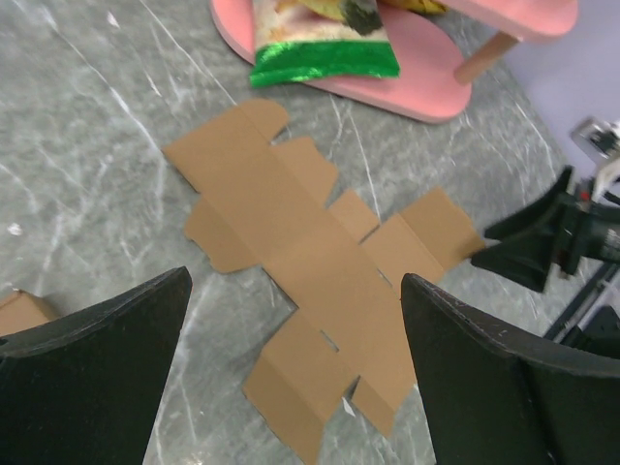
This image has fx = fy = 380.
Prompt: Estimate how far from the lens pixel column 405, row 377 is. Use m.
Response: 0.438 m

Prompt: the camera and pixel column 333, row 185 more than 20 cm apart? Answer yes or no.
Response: Yes

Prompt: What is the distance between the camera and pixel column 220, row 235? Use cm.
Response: 40.0 cm

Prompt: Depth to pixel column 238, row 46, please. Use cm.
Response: 44.5 cm

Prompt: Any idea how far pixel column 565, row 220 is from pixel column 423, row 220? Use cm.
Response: 18.5 cm

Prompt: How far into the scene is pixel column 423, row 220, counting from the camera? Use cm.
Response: 51.1 cm

